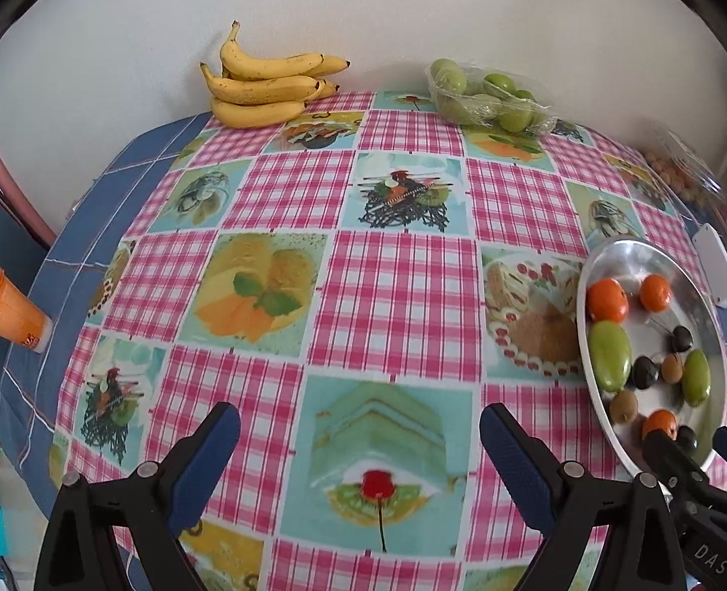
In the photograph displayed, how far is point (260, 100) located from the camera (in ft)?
1.200

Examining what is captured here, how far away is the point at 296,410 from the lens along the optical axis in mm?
193

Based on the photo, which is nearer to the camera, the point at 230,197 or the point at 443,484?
the point at 443,484

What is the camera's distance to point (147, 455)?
0.174m

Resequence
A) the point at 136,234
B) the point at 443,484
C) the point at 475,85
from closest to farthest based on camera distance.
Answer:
1. the point at 443,484
2. the point at 136,234
3. the point at 475,85

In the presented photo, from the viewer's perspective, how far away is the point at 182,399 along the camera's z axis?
200 mm

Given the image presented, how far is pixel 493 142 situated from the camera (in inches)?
13.03

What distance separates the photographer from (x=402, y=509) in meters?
0.154

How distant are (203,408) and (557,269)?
317mm

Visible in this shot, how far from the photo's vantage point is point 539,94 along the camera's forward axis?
36.3cm

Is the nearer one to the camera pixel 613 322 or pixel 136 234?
pixel 613 322

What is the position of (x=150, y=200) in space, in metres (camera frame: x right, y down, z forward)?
(-0.298, -0.141, 0.340)

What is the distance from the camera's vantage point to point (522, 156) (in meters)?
0.313

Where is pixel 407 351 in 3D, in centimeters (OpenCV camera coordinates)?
(3.0, 3.9, 20.9)

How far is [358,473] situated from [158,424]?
16.4cm

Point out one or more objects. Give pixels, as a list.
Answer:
- orange cup [9, 309]
- plate [608, 417]

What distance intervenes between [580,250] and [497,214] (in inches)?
3.66

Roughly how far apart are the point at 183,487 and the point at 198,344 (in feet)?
0.615
